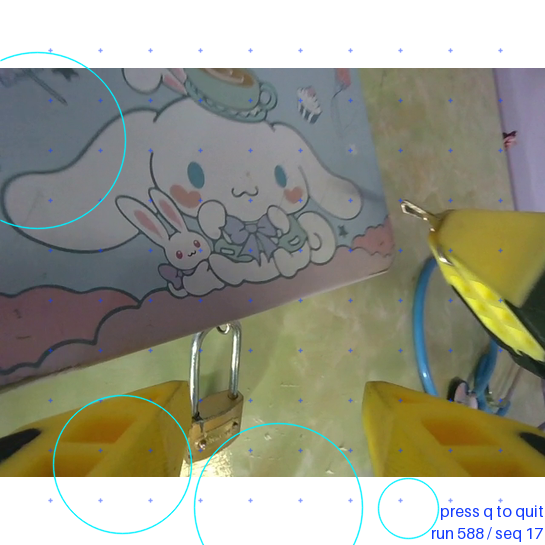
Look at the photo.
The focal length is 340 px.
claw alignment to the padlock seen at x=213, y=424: left by 3 cm and down by 6 cm
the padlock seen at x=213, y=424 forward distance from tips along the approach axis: 3 cm
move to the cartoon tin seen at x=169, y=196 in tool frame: left by 3 cm, up by 4 cm and forward by 2 cm
